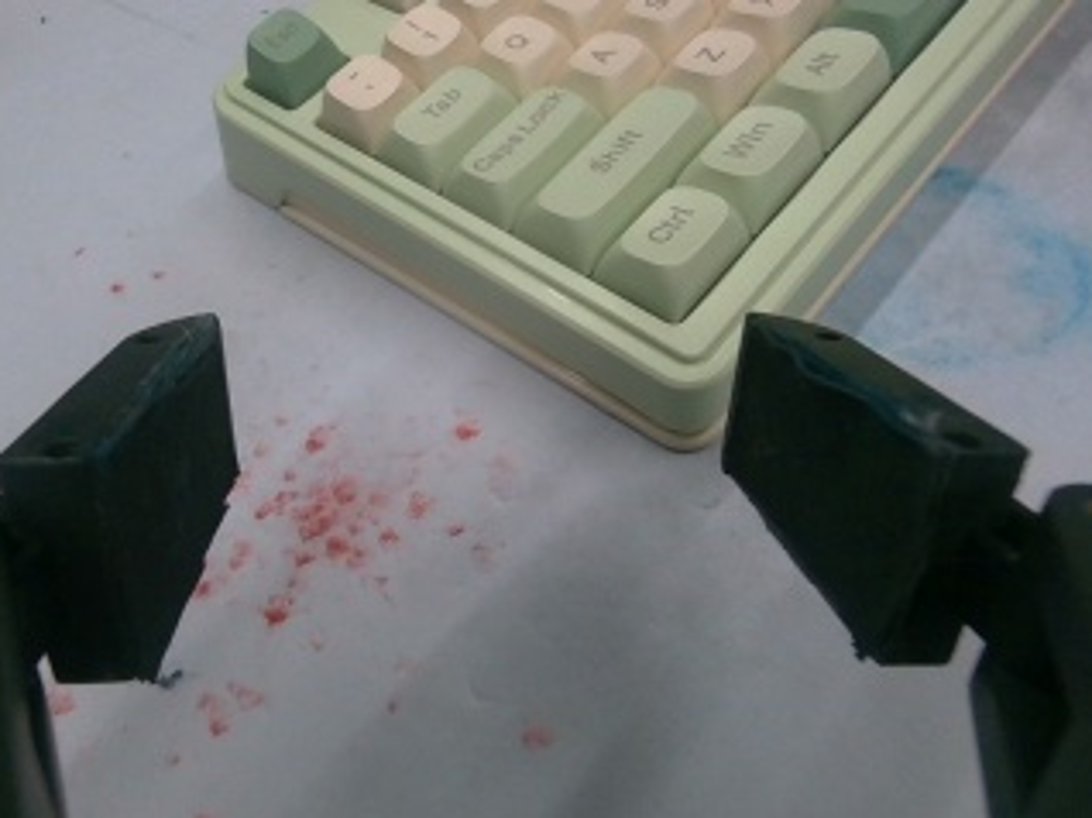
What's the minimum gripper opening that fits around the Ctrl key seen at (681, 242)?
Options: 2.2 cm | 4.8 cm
2.2 cm
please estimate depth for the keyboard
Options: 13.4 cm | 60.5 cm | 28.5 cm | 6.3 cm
13.4 cm
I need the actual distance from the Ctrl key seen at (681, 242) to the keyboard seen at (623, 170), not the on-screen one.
2.0 cm.
